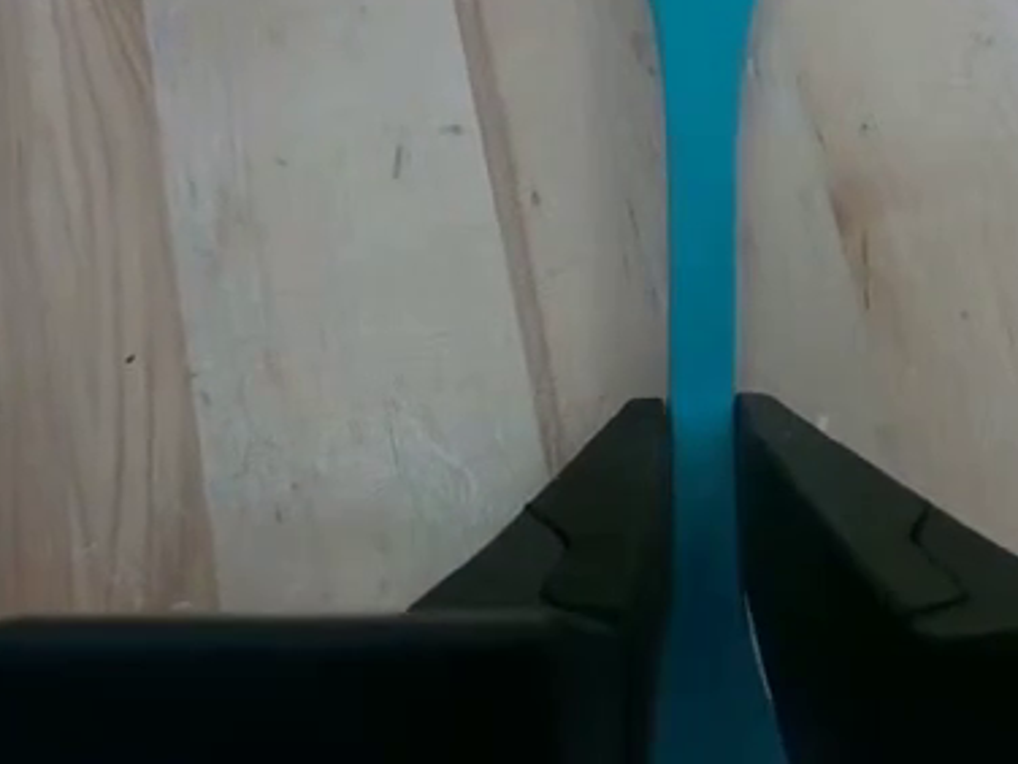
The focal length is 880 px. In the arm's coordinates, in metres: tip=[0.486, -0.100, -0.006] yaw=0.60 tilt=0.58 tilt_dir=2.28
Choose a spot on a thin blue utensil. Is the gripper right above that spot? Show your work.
Thin blue utensil: at (699, 112)
Where the gripper would land: (709, 438)
Error right in the picture ~ -0.001 m
Error up in the picture ~ 0.042 m
Picture right, in the arm's axes = (cos(yaw), sin(yaw)) = (cos(0.60), sin(0.60)) = (0.825, 0.565)
Picture up, in the arm's axes = (-sin(yaw), cos(yaw)) = (-0.565, 0.825)
Move = error right * picture right + error up * picture up = -0.001 * (0.825, 0.565) + 0.042 * (-0.565, 0.825) = (-0.025, 0.034) m
Goal = tip + move = (0.486, -0.100) + (-0.025, 0.034) = (0.461, -0.066) m
Distance to move = sqrt((-0.025)**2 + 0.034**2) = 0.042 m
Lined up (within 0.02 m)? 0.042 >= 0.02, so no
